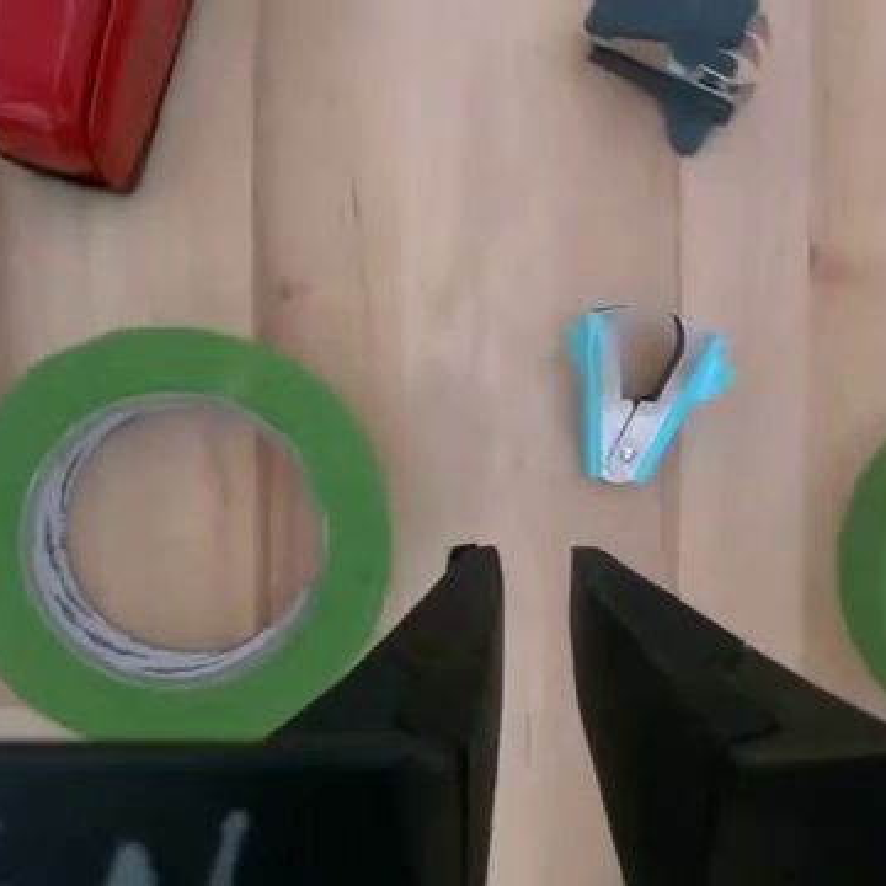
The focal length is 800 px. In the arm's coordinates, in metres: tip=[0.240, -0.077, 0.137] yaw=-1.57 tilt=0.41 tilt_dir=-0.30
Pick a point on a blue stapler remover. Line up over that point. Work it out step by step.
Blue stapler remover: at (641, 392)
Going straight down, the gripper lands at: (441, 529)
Gap right in the picture ≈ 0.066 m
Gap up in the picture ≈ 0.044 m
Picture right, in the arm's axes = (cos(yaw), sin(yaw)) = (cos(-1.57), sin(-1.57)) = (0.001, -1.000)
Picture up, in the arm's axes = (-sin(yaw), cos(yaw)) = (1.000, 0.001)
Move = gap right · picture right + gap up · picture up = 0.066 · (0.001, -1.000) + 0.044 · (1.000, 0.001) = (0.044, -0.066) m
New position = tip + move = (0.240, -0.077) + (0.044, -0.066) = (0.284, -0.143) m
Distance to move = √(0.044² + (-0.066)²) = 0.079 m
Lined up already (within 0.02 m)? 0.079 ≥ 0.02, so no
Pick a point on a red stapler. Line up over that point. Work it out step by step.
Red stapler: at (65, 89)
Going straight down, the gripper lands at: (441, 529)
Gap right in the picture ≈ -0.099 m
Gap up in the picture ≈ 0.111 m
Picture right, in the arm's axes = (cos(yaw), sin(yaw)) = (cos(-1.57), sin(-1.57)) = (0.001, -1.000)
Picture up, in the arm's axes = (-sin(yaw), cos(yaw)) = (1.000, 0.001)
Move = gap right · picture right + gap up · picture up = -0.099 · (0.001, -1.000) + 0.111 · (1.000, 0.001) = (0.111, 0.099) m
New position = tip + move = (0.240, -0.077) + (0.111, 0.099) = (0.351, 0.022) m
Distance to move = √(0.111² + 0.099²) = 0.149 m
Lined up already (within 0.02 m)? 0.149 ≥ 0.02, so no
